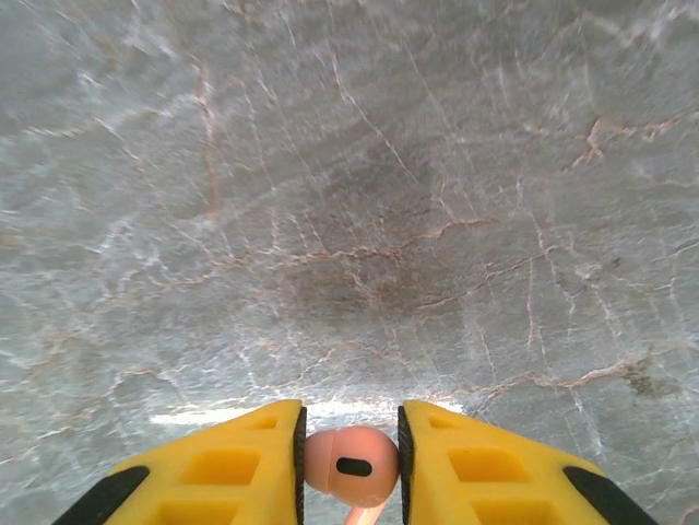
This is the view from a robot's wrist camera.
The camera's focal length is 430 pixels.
the salmon-pink earbud @ (350, 465) vs the point at (58, 234) farther: The point at (58, 234).
depth of the tabletop @ (360, 197): 12.2 cm.
Distance (the tabletop @ (360, 197), the point at (485, 211)): 3.6 cm.
the point at (611, 245) distance from lens: 12.1 cm.
estimated depth of the point at (255, 45): 11.7 cm.
the point at (485, 211) distance to camera: 12.1 cm.
the point at (426, 416) distance from lens: 8.0 cm.
